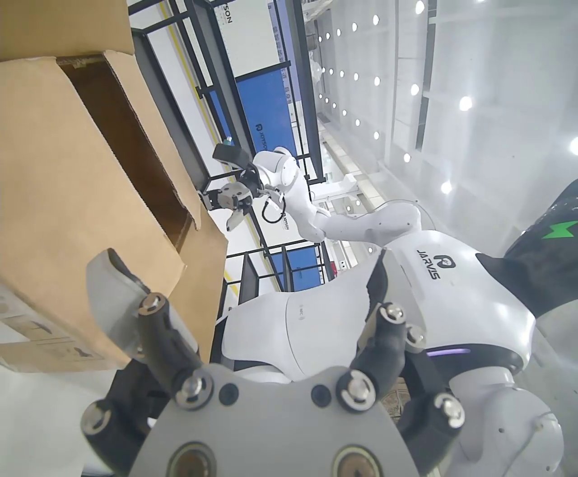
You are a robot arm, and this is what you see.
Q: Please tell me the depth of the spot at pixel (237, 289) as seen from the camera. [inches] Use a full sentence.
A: The distance from the camera to the spot at pixel (237, 289) is 90.3 in.
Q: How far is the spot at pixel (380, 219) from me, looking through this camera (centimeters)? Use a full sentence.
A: The distance from the camera to the spot at pixel (380, 219) is 58.0 cm.
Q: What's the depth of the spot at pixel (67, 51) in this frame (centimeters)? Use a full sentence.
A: From the lens, the spot at pixel (67, 51) is about 16.6 cm away.
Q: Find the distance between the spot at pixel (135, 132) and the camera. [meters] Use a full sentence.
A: In camera coordinates, the spot at pixel (135, 132) has a depth of 0.315 m.
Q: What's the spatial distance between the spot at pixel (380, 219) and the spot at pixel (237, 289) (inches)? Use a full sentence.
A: Measured point to point, the spot at pixel (380, 219) and the spot at pixel (237, 289) are 76.0 in apart.
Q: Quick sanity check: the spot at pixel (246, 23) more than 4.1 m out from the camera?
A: No
